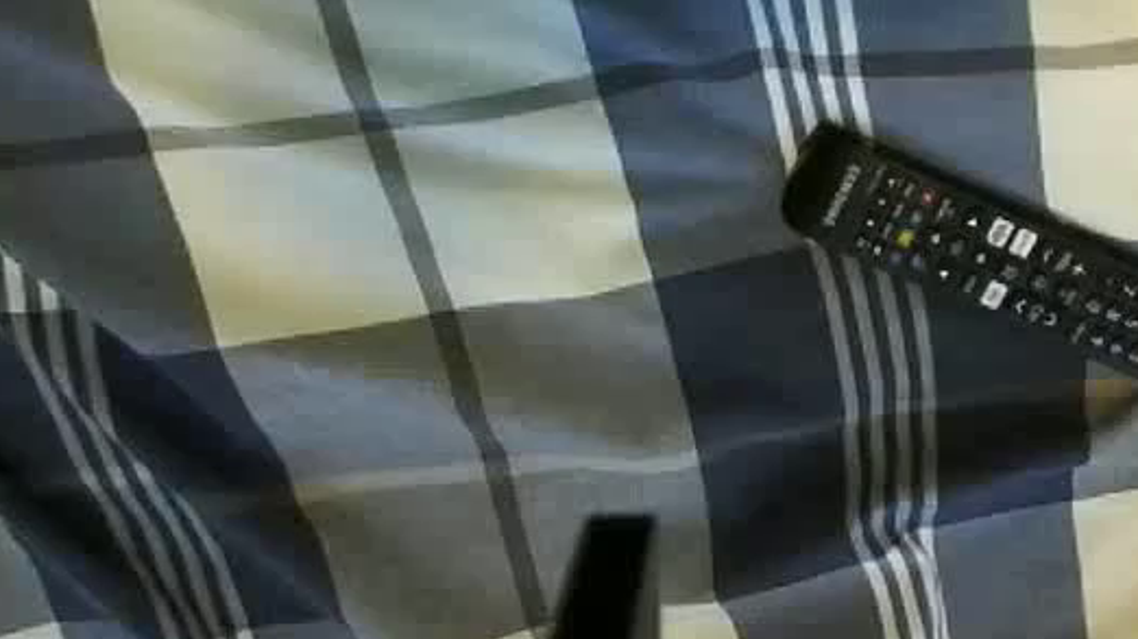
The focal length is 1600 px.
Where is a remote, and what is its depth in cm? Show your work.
Position in the image: (1003, 260)
Edges: (977, 306), (1020, 204)
Size in pixels = √((1020 − 977)² + (306 − 204)²) = 111 px
Physical size ≈ 4.2 cm
Depth = focal length × physical size ÷ size in pixels = 1600 × 4.2 ÷ 111 = 60.5 cm
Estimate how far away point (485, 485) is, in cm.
62.5
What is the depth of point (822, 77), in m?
0.572
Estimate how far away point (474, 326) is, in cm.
59.5
